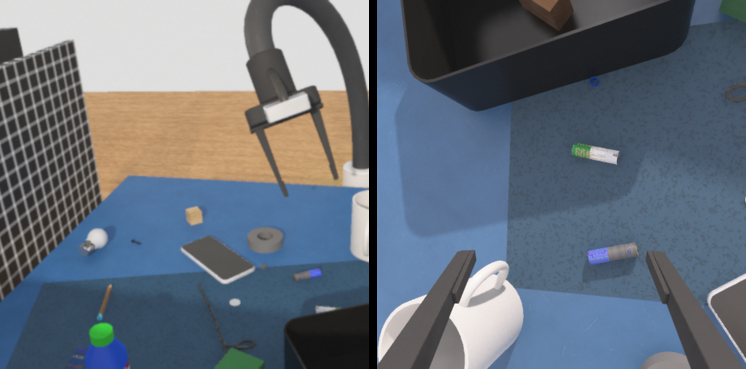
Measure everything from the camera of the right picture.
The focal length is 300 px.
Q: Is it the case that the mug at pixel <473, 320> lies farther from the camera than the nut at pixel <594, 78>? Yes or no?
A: no
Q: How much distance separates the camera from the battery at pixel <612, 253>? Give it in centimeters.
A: around 30.3 cm
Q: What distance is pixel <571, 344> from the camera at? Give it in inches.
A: around 12.6 in
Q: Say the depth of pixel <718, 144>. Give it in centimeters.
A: around 29.7 cm
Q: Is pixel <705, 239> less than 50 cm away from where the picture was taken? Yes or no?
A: yes
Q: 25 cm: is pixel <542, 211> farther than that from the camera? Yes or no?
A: yes
